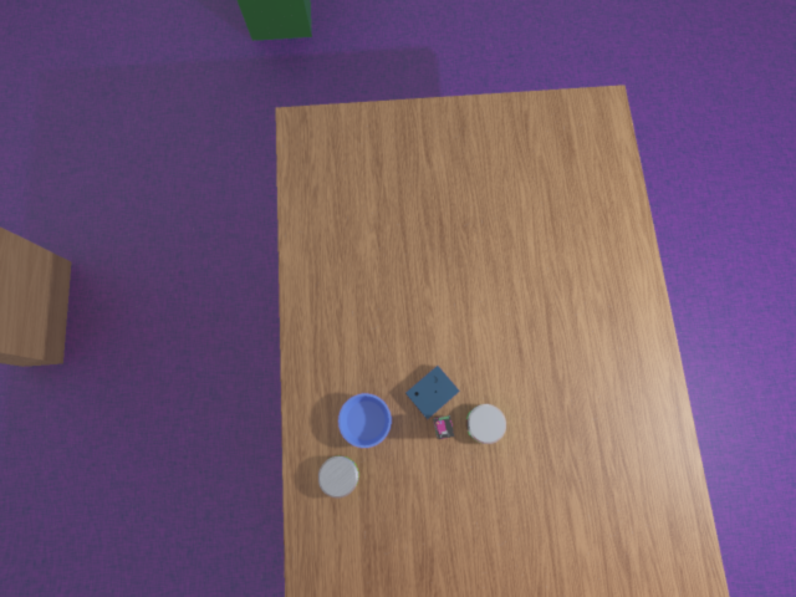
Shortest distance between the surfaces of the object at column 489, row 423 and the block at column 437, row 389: 48 mm
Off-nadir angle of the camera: 14 degrees
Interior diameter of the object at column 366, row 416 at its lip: 106 mm
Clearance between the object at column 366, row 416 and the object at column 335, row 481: 31 mm
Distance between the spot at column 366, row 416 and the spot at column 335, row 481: 153 mm
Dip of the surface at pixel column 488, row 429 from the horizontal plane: 0 degrees
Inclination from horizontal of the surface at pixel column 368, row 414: 0 degrees
